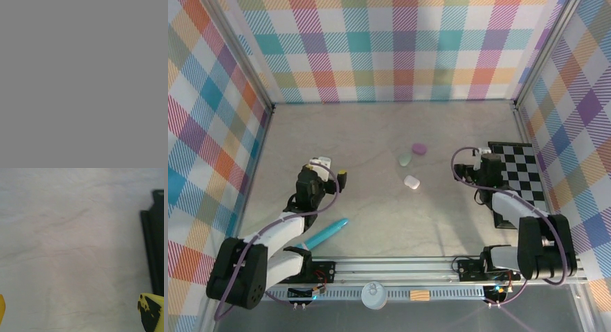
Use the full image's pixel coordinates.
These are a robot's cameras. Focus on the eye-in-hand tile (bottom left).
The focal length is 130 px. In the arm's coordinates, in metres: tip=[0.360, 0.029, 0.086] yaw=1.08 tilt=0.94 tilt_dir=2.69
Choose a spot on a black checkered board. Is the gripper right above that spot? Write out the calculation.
Black checkered board: pixel (162, 243)
Where the gripper would land: (74, 308)
Gap right in the image: about 0.105 m
Gap up in the image: about 0.065 m
Image right, in the arm's axes = (cos(yaw), sin(yaw)) = (cos(1.08), sin(1.08)) = (0.471, 0.882)
Image up, in the arm's axes = (-sin(yaw), cos(yaw)) = (-0.882, 0.471)
Move = gap right * image right + gap up * image up = 0.105 * (0.471, 0.882) + 0.065 * (-0.882, 0.471) = (-0.008, 0.123) m
Goal = tip + move = (0.360, 0.029) + (-0.008, 0.123) = (0.352, 0.152) m
Distance to move = sqrt((-0.008)^2 + 0.123^2) = 0.123 m
Lined up (within 0.02 m)? 0.123 >= 0.02, so no
